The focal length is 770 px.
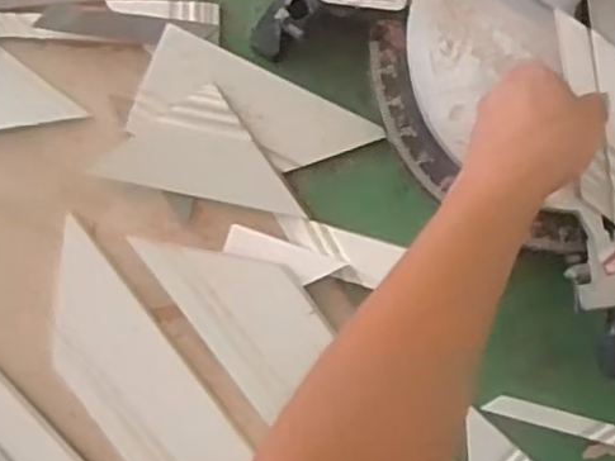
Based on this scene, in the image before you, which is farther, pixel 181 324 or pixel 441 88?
pixel 181 324

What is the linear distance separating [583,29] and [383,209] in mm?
214

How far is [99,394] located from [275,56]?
0.33 m

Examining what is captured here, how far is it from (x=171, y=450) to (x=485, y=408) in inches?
10.88

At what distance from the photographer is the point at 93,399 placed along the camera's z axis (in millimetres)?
692

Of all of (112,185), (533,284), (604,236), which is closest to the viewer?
(604,236)

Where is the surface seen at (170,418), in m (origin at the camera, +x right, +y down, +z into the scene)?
(-0.120, 0.167, 0.680)

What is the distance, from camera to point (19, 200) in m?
0.69

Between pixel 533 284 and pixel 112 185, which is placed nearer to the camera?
pixel 533 284

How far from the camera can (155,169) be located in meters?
0.67

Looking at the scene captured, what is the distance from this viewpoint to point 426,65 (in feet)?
1.93

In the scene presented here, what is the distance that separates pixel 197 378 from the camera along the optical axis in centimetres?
68.2

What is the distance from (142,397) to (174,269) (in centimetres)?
12.4

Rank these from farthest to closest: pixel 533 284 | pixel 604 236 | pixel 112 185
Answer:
1. pixel 112 185
2. pixel 533 284
3. pixel 604 236

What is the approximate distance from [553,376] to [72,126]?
18.79 inches

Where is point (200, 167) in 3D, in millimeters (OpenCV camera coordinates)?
(-89, -52, 666)

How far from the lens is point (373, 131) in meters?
0.65

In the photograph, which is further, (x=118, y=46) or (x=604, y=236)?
(x=118, y=46)

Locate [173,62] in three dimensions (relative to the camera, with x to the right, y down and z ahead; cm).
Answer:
(-10.9, -13.7, 65.2)

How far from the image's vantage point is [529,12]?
22.57 inches

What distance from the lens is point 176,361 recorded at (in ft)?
2.25

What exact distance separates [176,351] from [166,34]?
270 mm

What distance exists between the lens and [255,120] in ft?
2.15
